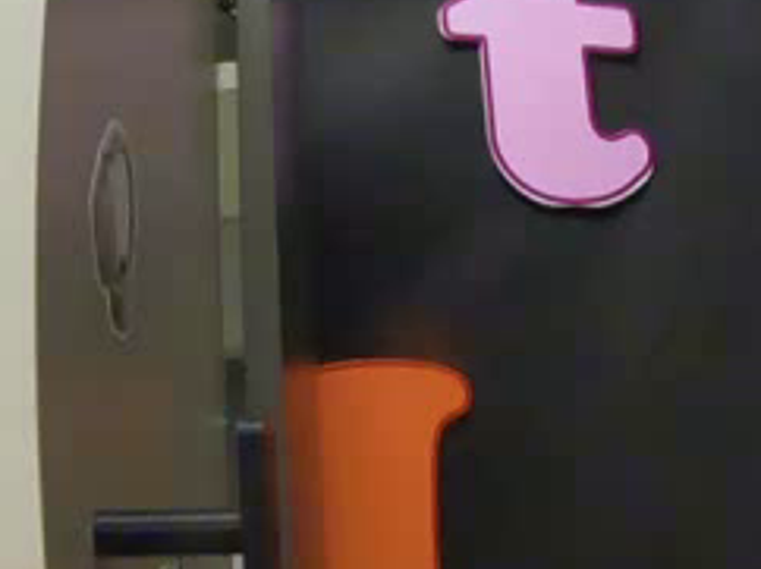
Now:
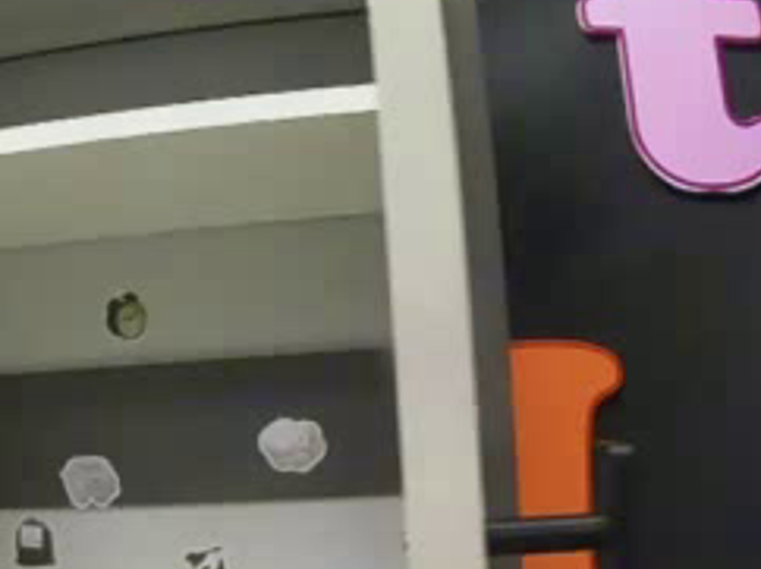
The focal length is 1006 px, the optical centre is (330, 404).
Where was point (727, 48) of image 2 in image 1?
[596, 59]
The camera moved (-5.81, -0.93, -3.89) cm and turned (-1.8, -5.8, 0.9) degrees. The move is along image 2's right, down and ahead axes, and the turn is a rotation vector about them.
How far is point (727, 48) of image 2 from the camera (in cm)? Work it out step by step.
In image 1: (596, 59)
Lens distortion: too large to triangulate
Depth ≈ 93.5 cm
